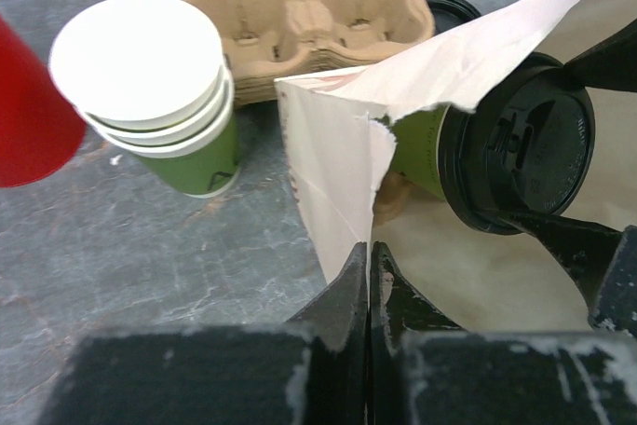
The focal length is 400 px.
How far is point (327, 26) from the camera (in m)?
0.338
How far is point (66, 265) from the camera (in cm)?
31.2
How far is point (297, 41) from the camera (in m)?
0.336
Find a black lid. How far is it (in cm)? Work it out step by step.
Pixel: (513, 147)
Endpoints: (447, 199), (591, 104)
Span in the image = √((591 − 447)² + (199 − 104)²) = 173 px
Physical span ≈ 8.0 cm
Distance from the camera = focal length × physical span ÷ span in the image = 400 × 8.0 ÷ 173 = 18.5 cm
